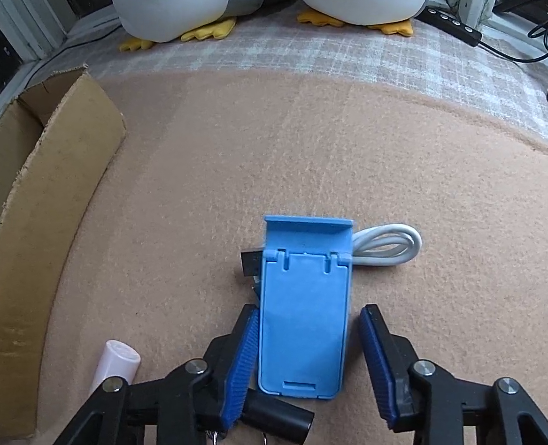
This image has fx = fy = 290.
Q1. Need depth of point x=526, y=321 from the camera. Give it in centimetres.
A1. 9.9 centimetres

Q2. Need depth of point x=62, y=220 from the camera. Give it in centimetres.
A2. 14.9 centimetres

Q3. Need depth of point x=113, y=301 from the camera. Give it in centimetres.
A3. 14.4 centimetres

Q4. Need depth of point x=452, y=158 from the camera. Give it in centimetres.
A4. 14.2 centimetres

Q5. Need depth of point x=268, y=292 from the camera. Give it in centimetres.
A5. 11.1 centimetres

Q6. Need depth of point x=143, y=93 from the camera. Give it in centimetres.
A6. 21.5 centimetres

